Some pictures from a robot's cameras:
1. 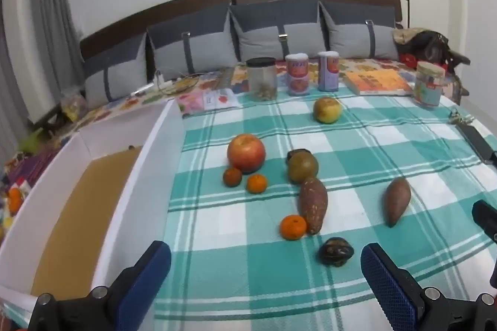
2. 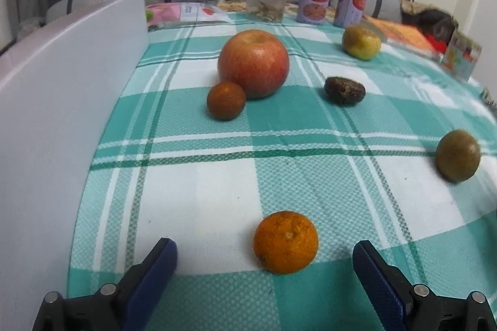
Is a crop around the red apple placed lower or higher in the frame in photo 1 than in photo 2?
Lower.
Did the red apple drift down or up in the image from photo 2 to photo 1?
Down.
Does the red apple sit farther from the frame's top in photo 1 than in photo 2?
Yes.
